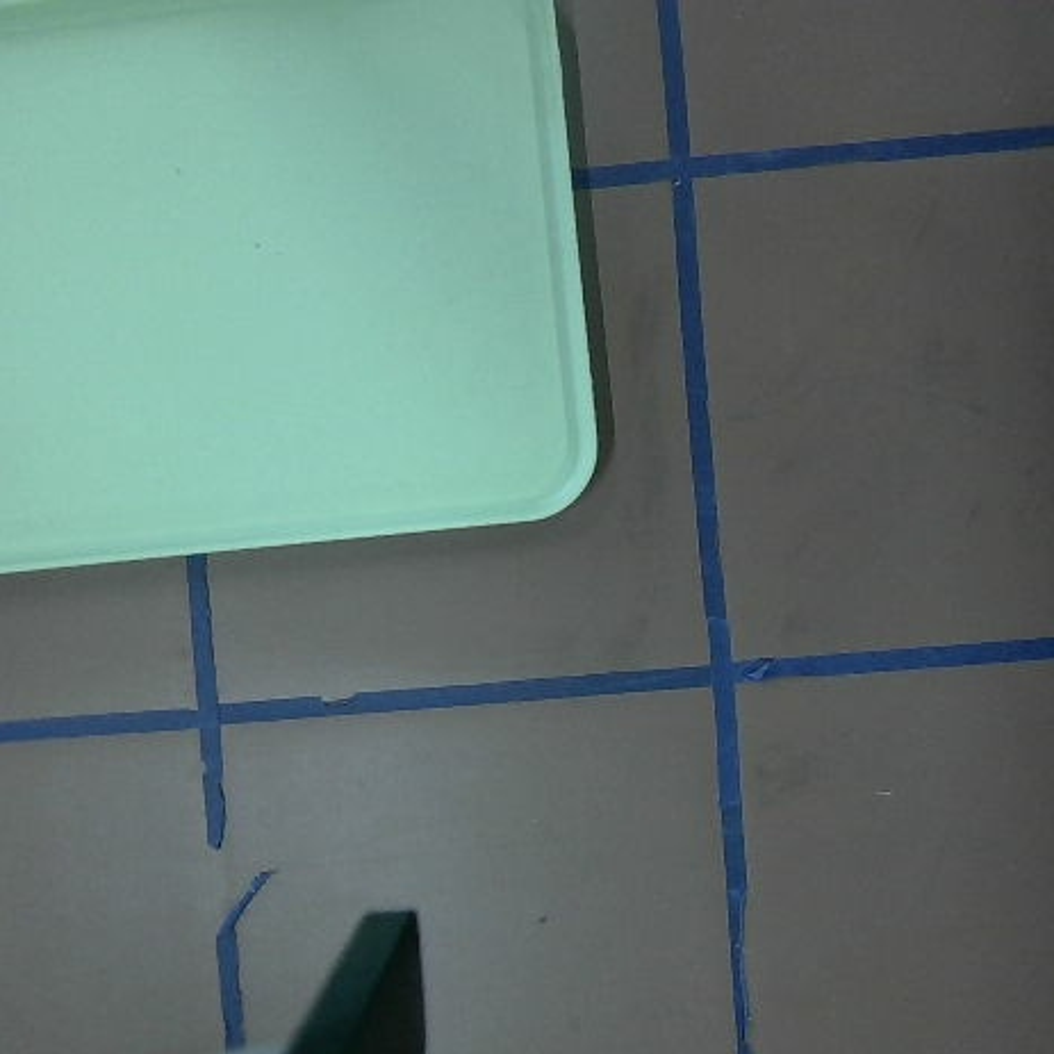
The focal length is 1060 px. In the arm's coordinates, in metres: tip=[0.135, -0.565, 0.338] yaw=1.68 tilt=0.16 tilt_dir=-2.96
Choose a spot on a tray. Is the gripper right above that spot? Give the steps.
Tray: pixel (256, 285)
Going straight down, the gripper lands at: (701, 714)
Offset right in the picture ≈ -0.202 m
Offset up in the picture ≈ 0.205 m
Picture right, in the arm's axes = (cos(yaw), sin(yaw)) = (cos(1.68), sin(1.68)) = (-0.109, 0.994)
Picture up, in the arm's axes = (-sin(yaw), cos(yaw)) = (-0.994, -0.109)
Move = offset right × picture right + offset up × picture up = -0.202 × (-0.109, 0.994) + 0.205 × (-0.994, -0.109) = (-0.182, -0.223) m
Target = tip + move = (0.135, -0.565) + (-0.182, -0.223) = (-0.047, -0.788) m
Length of the move = √((-0.182)² + (-0.223)²) = 0.288 m
Lined up (within 0.02 m)? 0.288 ≥ 0.02, so no
